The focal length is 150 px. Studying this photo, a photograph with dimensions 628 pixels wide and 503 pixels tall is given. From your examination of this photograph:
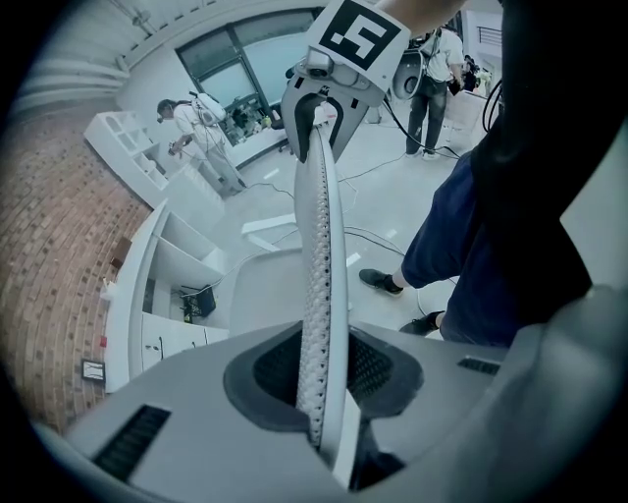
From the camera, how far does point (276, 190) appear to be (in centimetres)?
164.2

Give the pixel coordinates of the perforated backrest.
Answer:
(317, 246)

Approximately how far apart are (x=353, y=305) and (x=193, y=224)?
6.460 feet

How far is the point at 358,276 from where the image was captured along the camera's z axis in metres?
0.90

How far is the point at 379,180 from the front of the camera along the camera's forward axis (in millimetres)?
1276

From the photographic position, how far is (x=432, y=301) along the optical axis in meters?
0.69

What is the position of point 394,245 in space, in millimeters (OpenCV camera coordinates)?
(538, -20, 934)

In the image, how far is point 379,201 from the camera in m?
1.15

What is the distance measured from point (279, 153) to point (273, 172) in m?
0.63

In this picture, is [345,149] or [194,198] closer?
[194,198]

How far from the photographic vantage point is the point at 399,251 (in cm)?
90.2

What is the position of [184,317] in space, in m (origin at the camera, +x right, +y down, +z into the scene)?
(-1.161, 0.621, 0.987)

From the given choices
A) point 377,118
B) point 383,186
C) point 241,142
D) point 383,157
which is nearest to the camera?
point 383,186

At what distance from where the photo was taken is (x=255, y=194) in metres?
1.73

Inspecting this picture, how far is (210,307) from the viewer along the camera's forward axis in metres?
1.03

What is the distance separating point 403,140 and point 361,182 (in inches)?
43.82

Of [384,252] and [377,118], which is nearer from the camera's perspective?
[384,252]

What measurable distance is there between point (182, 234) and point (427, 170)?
2376 mm
